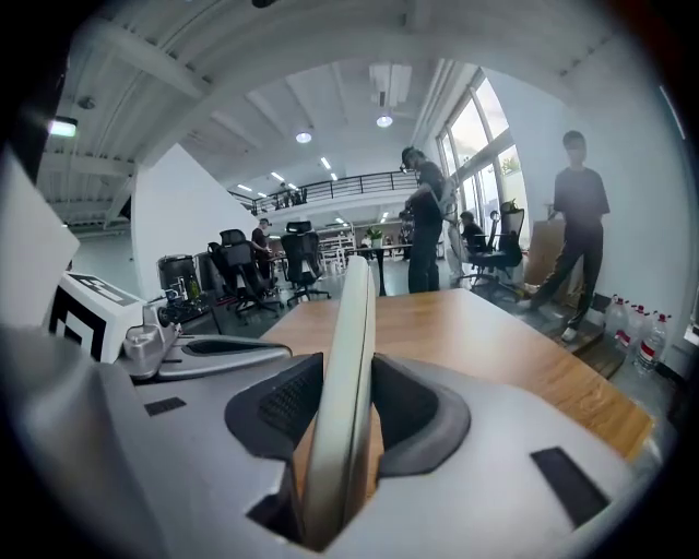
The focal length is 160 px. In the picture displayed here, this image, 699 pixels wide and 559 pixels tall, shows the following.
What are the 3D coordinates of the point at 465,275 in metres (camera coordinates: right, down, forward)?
(1.904, 0.005, 2.392)

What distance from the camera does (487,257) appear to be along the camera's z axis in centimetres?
168.6

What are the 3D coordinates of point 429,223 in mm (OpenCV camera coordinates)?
(725, -478, 1383)

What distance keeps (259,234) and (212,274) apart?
1.244 metres

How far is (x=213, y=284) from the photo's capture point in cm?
262.9

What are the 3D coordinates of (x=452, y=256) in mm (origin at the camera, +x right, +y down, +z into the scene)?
(1710, -325, 2485)

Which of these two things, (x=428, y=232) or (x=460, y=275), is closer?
(x=428, y=232)

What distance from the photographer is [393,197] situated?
5.978 metres

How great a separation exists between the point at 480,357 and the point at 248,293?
2075 millimetres

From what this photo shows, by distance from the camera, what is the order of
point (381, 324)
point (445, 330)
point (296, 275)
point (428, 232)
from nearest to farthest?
point (445, 330), point (381, 324), point (428, 232), point (296, 275)

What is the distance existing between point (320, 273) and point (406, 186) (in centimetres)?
578.8

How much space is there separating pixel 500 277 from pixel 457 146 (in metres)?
4.337

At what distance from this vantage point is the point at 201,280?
2.456 meters

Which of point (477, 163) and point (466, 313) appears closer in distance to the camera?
point (466, 313)

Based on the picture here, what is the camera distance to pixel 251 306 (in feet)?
6.856

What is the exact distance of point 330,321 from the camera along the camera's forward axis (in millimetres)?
697

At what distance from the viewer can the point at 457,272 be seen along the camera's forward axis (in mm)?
2491

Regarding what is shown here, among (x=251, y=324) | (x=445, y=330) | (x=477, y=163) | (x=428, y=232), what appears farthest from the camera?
(x=477, y=163)

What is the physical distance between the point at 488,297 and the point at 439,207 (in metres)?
1.454

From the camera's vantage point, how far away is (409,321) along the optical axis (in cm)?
60.9

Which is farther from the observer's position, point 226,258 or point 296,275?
point 296,275

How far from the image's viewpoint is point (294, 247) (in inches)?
82.53

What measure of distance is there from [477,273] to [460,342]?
2.504 m
